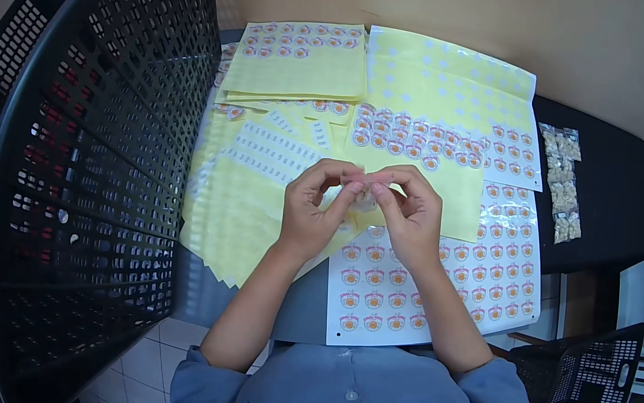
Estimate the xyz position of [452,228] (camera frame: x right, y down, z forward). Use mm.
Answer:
(175, 38, 349)

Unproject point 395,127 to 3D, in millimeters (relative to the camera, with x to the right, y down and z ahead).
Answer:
(104, -105, 382)

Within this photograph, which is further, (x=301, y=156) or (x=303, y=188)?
(x=301, y=156)

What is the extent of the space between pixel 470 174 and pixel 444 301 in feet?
0.650

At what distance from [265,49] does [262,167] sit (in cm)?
20.4

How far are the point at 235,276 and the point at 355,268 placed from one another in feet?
0.504

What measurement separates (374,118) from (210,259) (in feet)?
0.975

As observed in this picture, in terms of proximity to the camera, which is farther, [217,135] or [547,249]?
[547,249]

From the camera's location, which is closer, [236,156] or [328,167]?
[328,167]

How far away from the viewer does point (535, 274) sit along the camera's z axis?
32.5 cm

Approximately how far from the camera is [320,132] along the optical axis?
1.243 feet

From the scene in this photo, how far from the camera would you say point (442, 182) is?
14.40 inches

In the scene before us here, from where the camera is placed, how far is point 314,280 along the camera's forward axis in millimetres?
343

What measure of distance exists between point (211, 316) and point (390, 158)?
12.77 inches

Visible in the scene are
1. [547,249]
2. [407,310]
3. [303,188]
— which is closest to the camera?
[303,188]

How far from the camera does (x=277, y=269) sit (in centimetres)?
28.0

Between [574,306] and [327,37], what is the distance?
5.564 ft

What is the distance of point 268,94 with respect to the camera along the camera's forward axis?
0.384 meters

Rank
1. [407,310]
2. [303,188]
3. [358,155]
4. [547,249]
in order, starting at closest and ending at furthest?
[303,188]
[407,310]
[358,155]
[547,249]

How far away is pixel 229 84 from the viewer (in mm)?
386

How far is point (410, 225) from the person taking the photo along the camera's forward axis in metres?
0.253

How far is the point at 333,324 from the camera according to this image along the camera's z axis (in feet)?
1.073

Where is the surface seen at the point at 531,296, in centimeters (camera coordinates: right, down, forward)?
(31.1, 14.9, 31.9)
